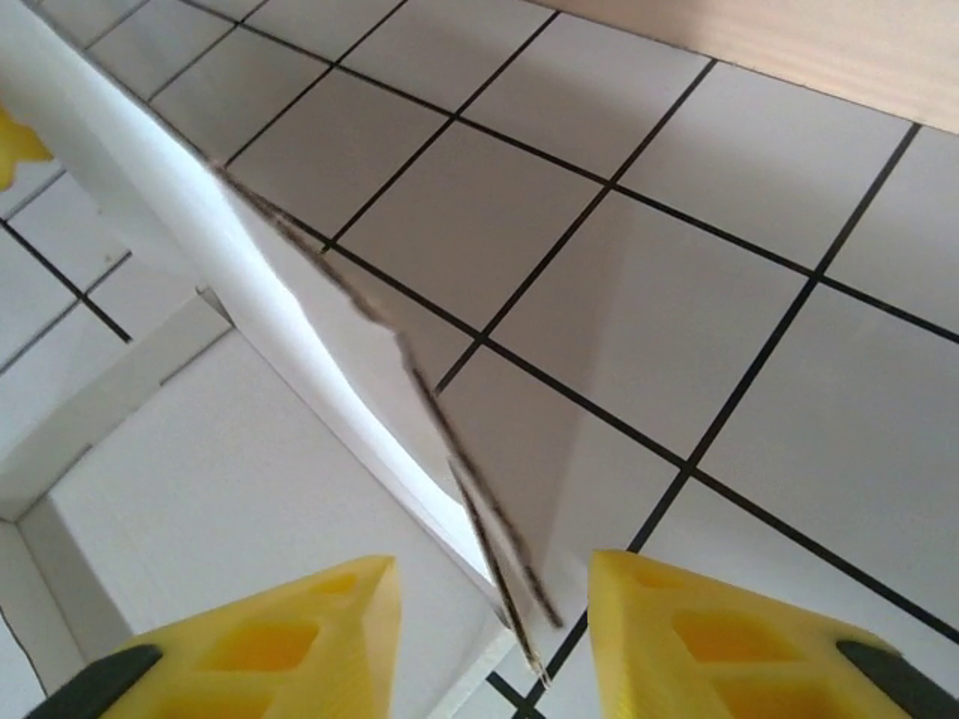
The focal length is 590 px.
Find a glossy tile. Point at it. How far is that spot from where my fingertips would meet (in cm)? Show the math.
Where the fingertips would meet: at (492, 584), depth ≈ 9.3 cm
Glossy tile: at (767, 158), depth ≈ 27.3 cm
Ahead = object depth - fingertip depth = 27.3 - 9.3 = 18.0 cm
Right of the fingertips ≈ 13.2 cm
Down from the fingertips ≈ -13.1 cm
Straight-line distance = √(ahead² + right² + down²) = √(18.0² + 13.2² + (-13.1)²) = 25.9 cm
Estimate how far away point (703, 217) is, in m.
0.27
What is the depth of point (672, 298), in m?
0.25
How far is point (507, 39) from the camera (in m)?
0.34
